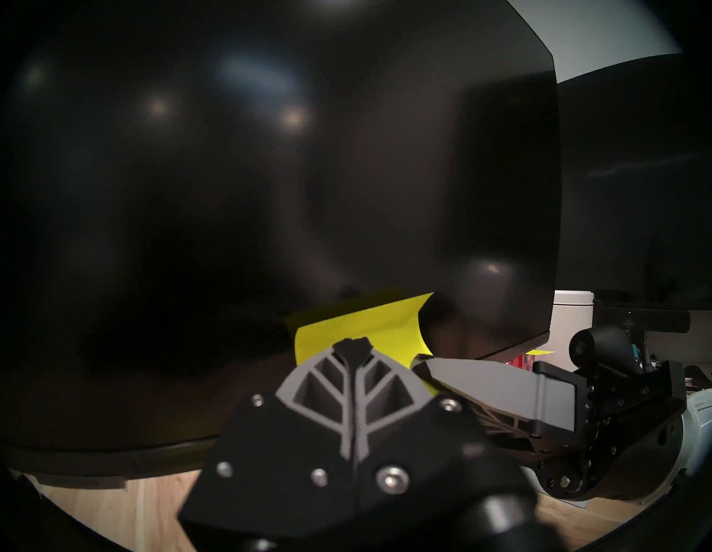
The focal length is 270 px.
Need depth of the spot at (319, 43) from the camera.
0.110 m
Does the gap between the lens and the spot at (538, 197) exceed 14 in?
no
